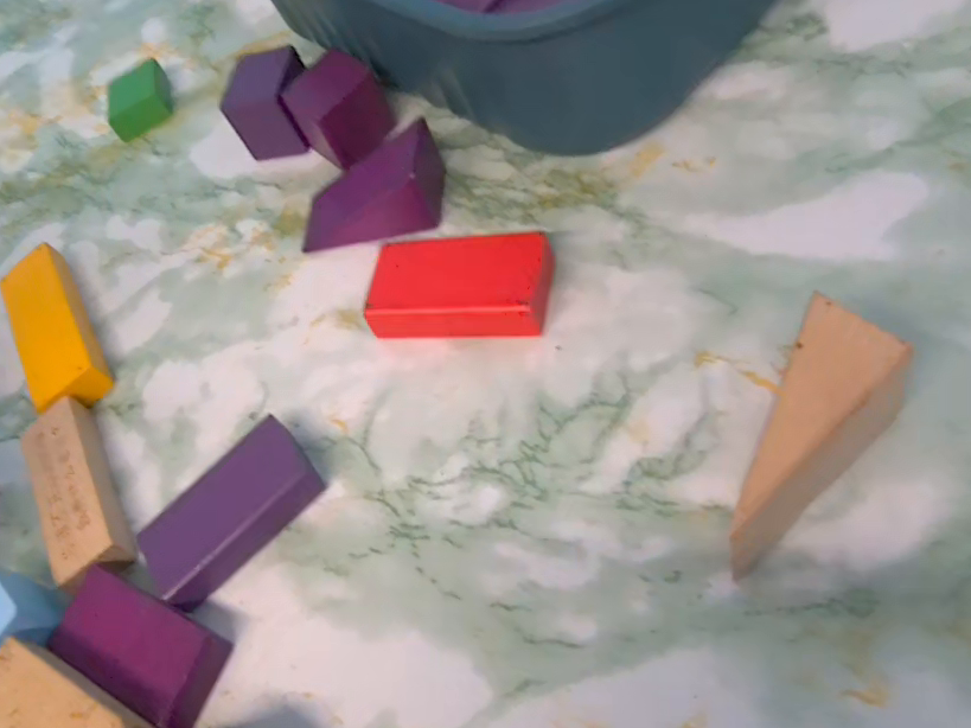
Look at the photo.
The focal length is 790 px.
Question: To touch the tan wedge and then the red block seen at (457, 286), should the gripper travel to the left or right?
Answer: Left.

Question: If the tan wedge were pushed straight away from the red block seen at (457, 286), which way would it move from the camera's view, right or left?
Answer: Right.

